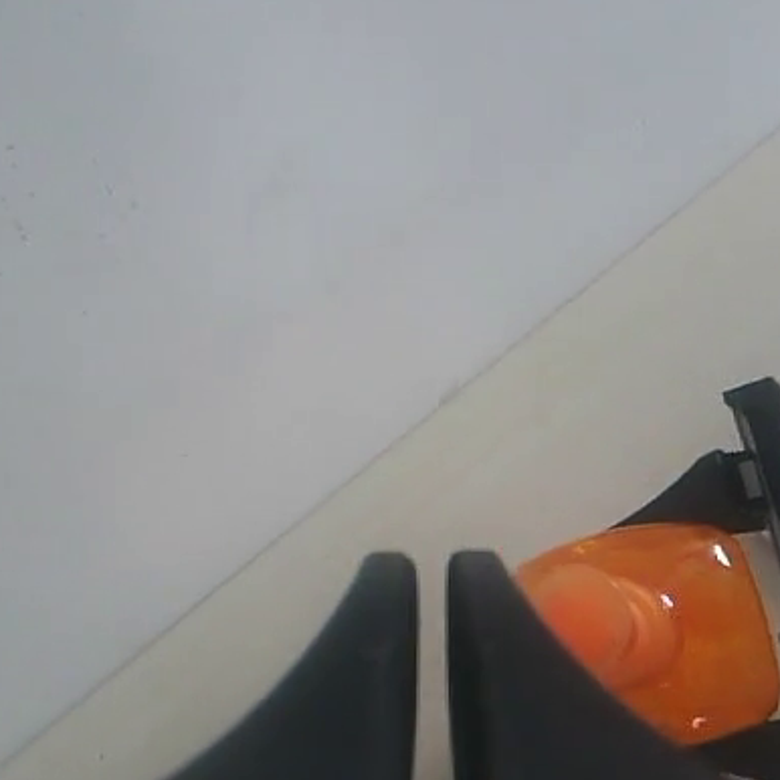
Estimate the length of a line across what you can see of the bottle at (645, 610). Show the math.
Physical size ~ 7.6 cm
Endpoints: (618, 528), (690, 742)
Apparent size = sqrt((690 - 618)**2 + (742 - 528)**2) = 226 px
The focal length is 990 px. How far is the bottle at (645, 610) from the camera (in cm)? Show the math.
Distance = focal length * physical size / apparent size = 990 * 7.6 / 226 = 33.3 cm
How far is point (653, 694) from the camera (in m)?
0.32
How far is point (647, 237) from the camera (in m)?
0.76
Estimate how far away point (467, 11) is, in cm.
55.1
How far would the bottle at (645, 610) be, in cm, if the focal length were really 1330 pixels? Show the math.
Distance = focal length * physical size / apparent size = 1330 * 7.6 / 226 = 44.7 cm
